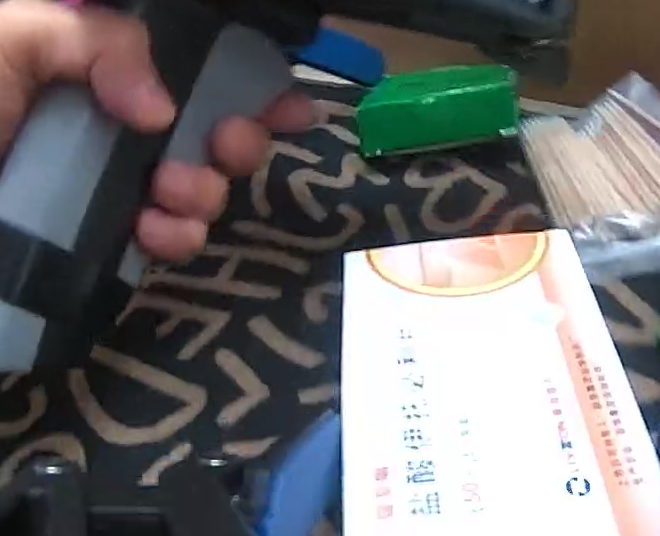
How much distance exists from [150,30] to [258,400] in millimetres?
102

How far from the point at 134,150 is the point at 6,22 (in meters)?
0.047

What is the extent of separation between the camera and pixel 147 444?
19.9 cm

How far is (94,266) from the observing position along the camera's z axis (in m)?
0.180

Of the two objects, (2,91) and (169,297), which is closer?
(2,91)

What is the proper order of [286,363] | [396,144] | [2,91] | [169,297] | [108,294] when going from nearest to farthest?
[2,91]
[108,294]
[286,363]
[169,297]
[396,144]

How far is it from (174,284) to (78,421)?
6.3 centimetres

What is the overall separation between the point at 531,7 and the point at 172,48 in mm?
97

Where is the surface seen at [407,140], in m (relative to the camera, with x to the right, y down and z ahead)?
(0.029, -0.048, 0.280)

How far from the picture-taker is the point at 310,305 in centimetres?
23.3

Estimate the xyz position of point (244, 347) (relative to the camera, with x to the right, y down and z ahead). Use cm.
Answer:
(-2.6, 2.4, 22.4)

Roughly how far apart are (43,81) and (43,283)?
0.049m

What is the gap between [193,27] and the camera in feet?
0.603

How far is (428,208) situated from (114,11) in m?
0.136

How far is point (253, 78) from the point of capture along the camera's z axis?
202 mm

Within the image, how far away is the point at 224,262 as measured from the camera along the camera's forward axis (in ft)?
0.855

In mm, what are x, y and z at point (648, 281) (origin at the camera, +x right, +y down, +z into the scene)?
(96, 4, 210)

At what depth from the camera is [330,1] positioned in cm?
19.1

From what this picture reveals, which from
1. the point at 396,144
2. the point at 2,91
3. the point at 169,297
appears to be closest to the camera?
the point at 2,91

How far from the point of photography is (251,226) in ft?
0.904

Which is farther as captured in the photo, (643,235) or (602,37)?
(602,37)

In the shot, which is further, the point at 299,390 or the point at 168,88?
the point at 299,390

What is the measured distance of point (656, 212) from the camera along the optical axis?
8.81 inches
